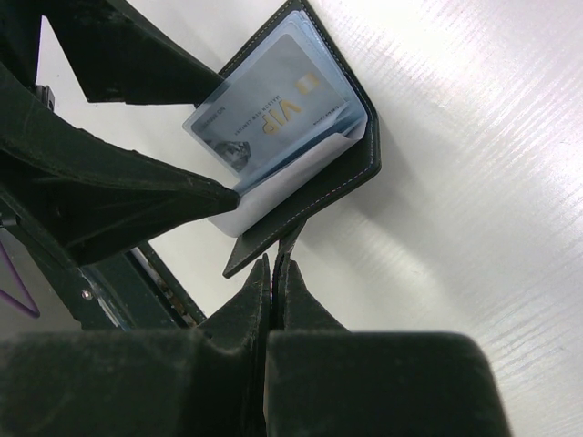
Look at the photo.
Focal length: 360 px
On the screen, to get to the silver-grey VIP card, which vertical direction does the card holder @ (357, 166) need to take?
up

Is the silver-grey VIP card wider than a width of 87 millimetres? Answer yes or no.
no

